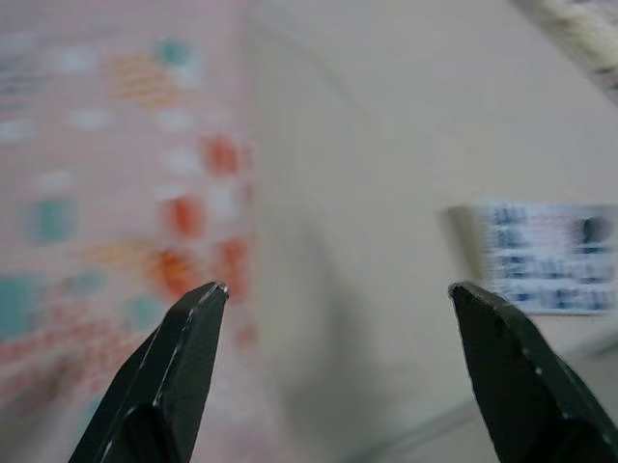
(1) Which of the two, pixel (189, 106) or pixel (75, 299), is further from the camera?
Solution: pixel (189, 106)
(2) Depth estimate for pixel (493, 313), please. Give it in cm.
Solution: 9.0
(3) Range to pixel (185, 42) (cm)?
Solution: 30.8
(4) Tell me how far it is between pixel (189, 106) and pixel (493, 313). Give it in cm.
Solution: 24.5
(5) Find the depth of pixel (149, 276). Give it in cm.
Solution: 19.4
